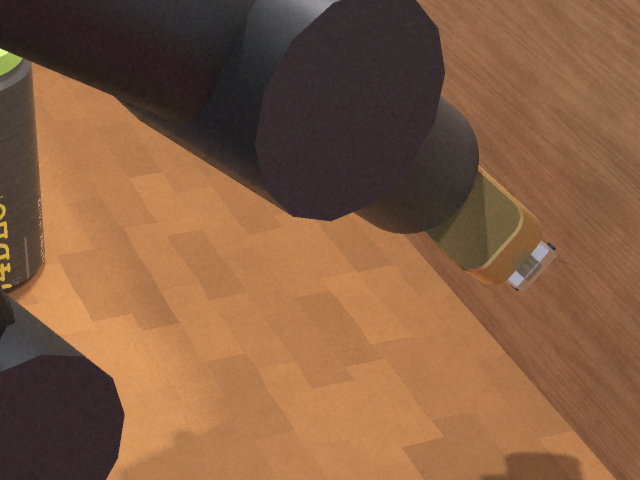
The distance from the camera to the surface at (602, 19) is 91.8 cm.
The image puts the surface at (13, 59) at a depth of 107.8 cm.
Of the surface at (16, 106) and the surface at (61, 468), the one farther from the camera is the surface at (16, 106).
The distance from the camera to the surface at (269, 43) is 66.7 cm.
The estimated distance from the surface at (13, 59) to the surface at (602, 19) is 34.5 cm.
